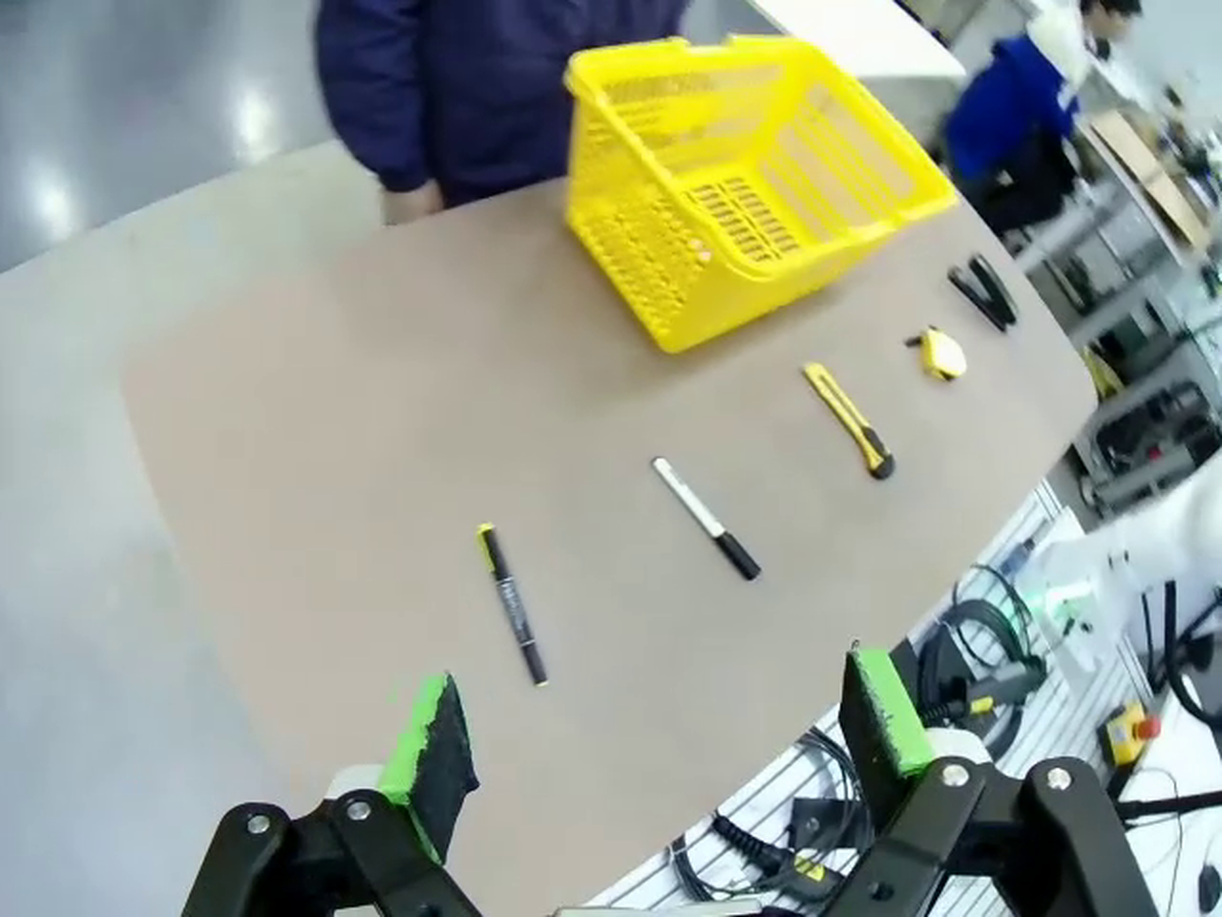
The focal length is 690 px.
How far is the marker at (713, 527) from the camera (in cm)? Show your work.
True span ≈ 13.7 cm
Edges: (654, 458), (755, 576)
Span in pixels = √((755 - 654)² + (576 - 458)²) = 155 px
Distance = focal length · true span / span in pixels = 690 · 13.7 / 155 = 61.0 cm
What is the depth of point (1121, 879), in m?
0.06
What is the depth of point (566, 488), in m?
0.58
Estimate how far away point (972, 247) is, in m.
0.94
